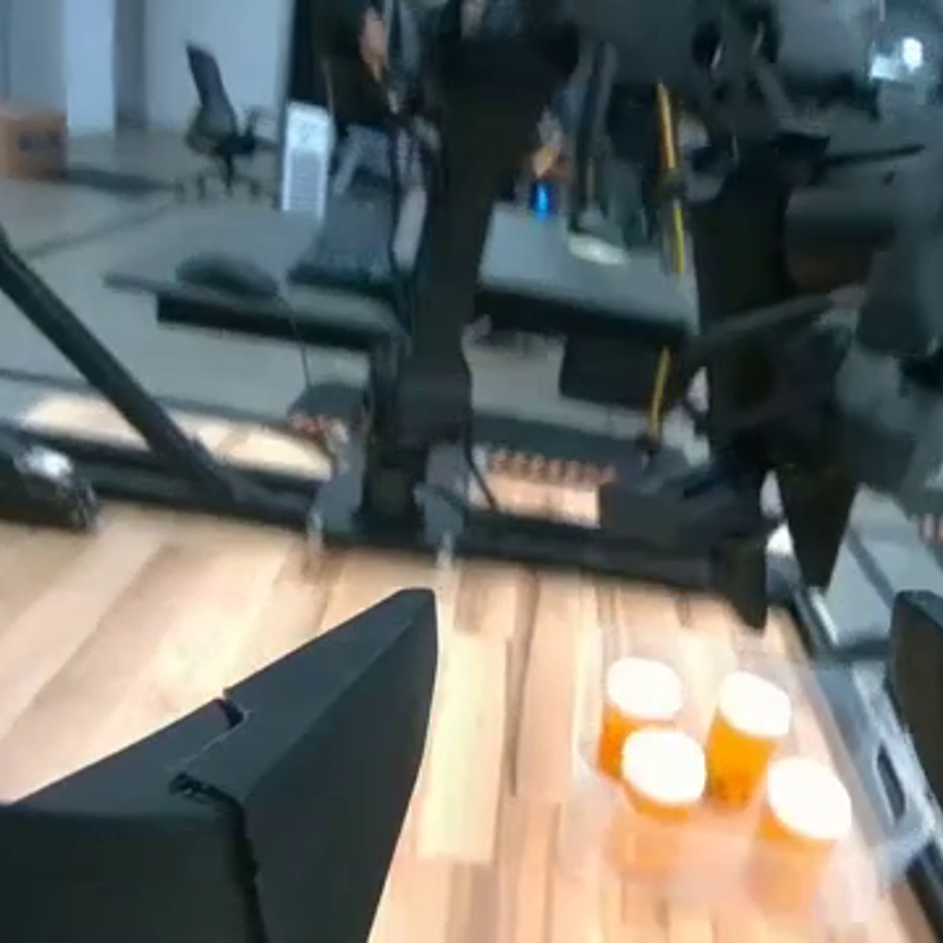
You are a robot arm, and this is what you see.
> How far ahead, along the approach direction, is the white cap near column 661, row 750 from the gripper fingers, in centimeters? Leave out the unit.
28.7
> How far above or below the gripper's pointing line does the white cap near column 661, row 750 sit in the in-hand camera, in centimeters?
24.8 down
